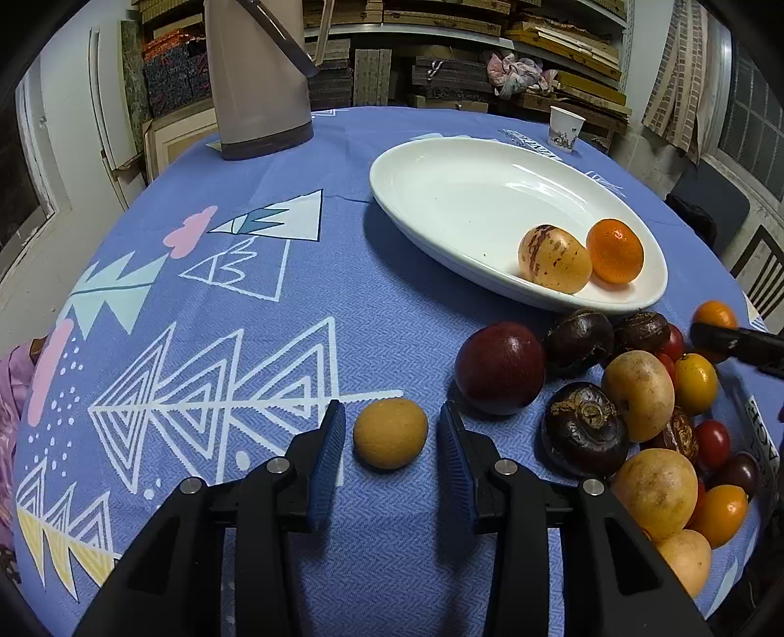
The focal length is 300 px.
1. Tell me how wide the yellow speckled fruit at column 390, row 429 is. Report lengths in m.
~0.027 m
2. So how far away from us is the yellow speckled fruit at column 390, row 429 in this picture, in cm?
~10.3 cm
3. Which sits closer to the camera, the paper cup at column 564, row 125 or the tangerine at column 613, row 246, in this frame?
the tangerine
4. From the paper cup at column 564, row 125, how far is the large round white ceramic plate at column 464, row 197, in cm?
~40.6 cm
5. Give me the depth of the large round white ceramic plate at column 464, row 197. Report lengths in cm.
~24.2 cm
